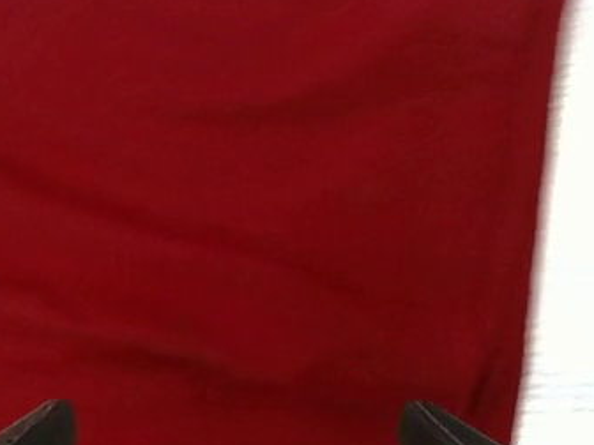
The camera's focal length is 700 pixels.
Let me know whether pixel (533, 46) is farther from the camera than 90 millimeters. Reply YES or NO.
YES

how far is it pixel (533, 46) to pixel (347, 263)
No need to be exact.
82 millimeters

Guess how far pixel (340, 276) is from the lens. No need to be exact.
219 millimeters

